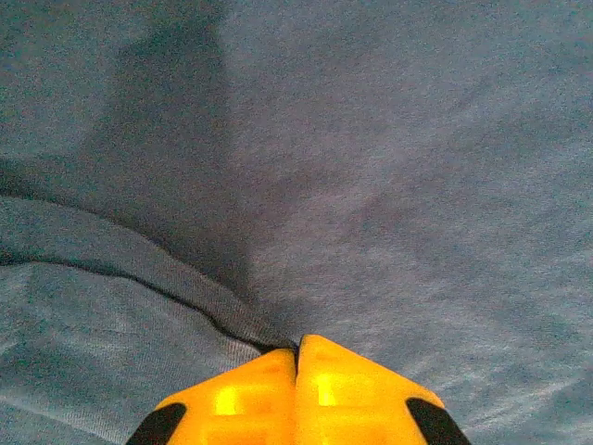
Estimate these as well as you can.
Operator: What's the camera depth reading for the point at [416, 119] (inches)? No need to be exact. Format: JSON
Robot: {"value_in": 4}
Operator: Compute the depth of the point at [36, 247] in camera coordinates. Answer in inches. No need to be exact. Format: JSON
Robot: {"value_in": 4}
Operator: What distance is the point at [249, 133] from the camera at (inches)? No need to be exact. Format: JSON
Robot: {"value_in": 4}
